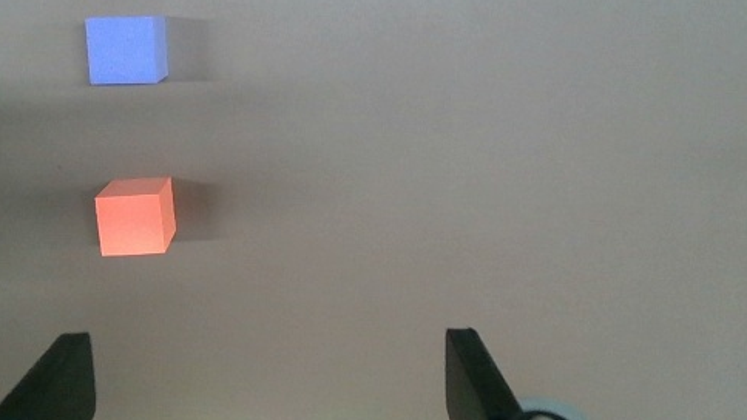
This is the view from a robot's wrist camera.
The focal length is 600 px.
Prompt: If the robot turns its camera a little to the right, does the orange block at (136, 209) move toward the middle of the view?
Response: no

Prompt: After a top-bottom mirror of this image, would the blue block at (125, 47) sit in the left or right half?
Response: left

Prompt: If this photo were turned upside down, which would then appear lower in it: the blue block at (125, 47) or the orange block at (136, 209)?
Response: the blue block

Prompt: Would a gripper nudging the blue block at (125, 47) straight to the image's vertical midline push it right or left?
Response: right

